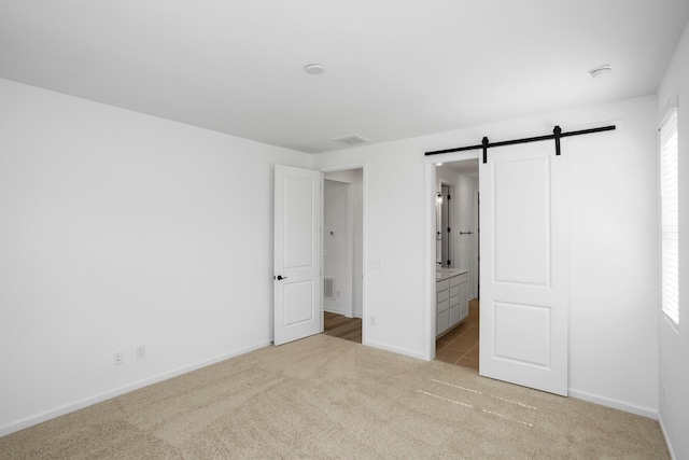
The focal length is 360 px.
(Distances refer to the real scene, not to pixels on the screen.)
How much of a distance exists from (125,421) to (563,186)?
4048 mm

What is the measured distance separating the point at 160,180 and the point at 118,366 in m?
1.73

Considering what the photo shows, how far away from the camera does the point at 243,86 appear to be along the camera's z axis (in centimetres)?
274

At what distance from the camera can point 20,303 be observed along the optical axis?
268 cm

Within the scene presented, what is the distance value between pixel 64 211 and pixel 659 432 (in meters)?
4.79

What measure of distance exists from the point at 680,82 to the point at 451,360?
314 centimetres

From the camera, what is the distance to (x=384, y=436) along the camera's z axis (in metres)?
2.55

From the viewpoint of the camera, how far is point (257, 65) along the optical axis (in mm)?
2383

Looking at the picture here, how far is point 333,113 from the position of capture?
3352mm

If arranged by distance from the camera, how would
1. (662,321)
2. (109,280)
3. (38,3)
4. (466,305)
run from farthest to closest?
(466,305), (109,280), (662,321), (38,3)

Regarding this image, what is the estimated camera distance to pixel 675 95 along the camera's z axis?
2172 mm

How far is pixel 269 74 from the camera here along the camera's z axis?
2.52 metres

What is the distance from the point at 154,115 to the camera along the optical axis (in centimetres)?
346

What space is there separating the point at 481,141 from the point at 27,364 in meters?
4.32

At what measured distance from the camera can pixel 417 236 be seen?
4.18m

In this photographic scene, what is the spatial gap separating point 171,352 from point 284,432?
164 centimetres

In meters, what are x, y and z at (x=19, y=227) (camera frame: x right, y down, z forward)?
(-2.39, -0.02, 2.68)

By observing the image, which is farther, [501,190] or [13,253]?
[501,190]

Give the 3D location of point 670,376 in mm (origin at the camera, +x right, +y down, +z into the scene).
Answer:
(2128, 957, 2371)

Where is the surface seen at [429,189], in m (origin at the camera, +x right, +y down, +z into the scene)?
(0.95, -0.46, 4.09)

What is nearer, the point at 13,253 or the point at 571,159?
the point at 13,253

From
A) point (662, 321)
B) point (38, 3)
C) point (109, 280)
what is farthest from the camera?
point (109, 280)

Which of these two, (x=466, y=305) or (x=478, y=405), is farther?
(x=466, y=305)
